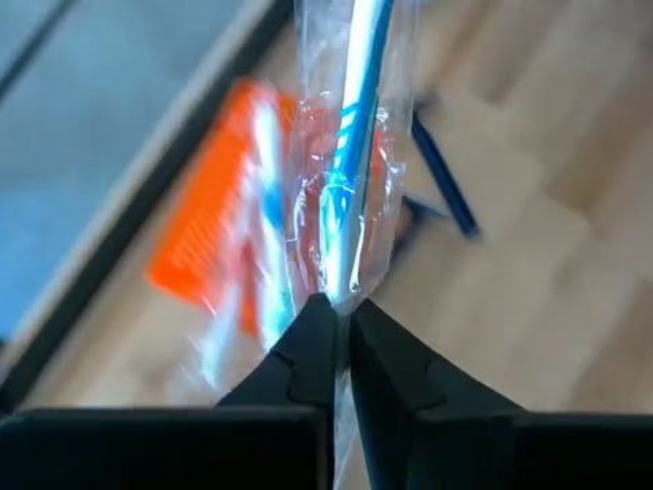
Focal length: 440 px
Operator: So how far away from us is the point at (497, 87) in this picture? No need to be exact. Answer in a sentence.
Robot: The camera sees the point at (497, 87) at a depth of 13 inches.
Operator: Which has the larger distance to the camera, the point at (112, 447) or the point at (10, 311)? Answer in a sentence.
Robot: Of the point at (112, 447) and the point at (10, 311), the one with the larger depth is the point at (10, 311).
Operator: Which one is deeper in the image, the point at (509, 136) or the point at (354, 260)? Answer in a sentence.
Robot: Of the two, the point at (354, 260) and the point at (509, 136), the farther is the point at (509, 136).
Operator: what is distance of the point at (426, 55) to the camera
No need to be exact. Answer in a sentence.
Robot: The point at (426, 55) has a depth from the camera of 14 inches.
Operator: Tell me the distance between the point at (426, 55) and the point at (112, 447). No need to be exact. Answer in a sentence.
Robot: The vector from the point at (426, 55) to the point at (112, 447) has a length of 15 inches.
